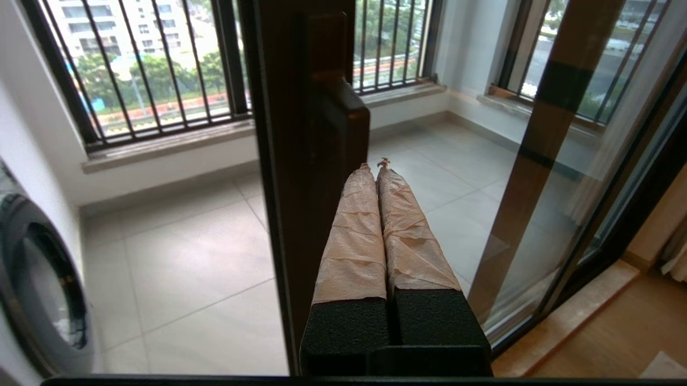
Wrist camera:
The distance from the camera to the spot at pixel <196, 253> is 5.0 ft.
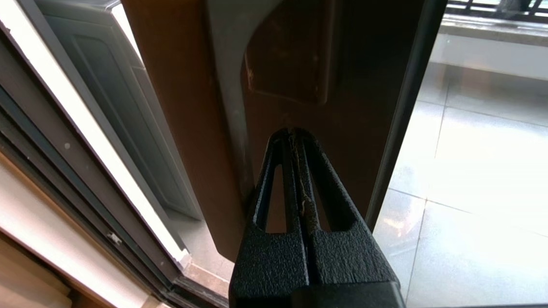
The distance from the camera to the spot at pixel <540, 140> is 4.1 ft.
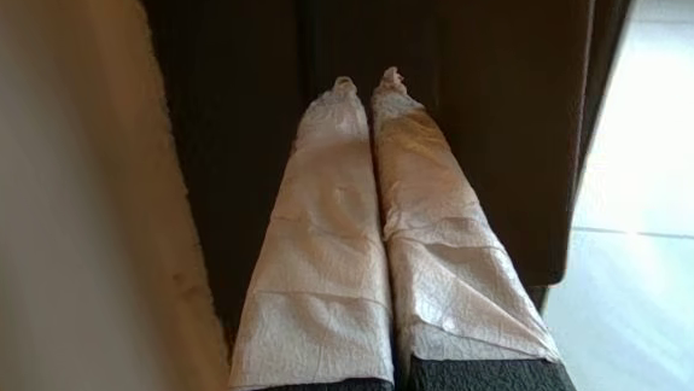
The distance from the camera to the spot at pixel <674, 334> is 4.0 ft.
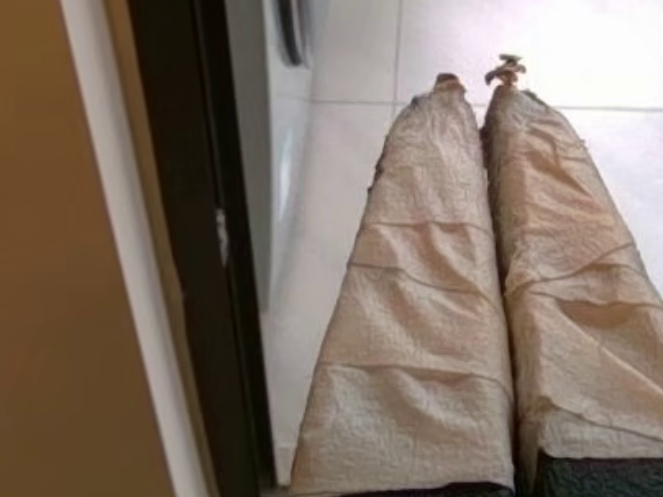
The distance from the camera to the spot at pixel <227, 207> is 2.1 ft.
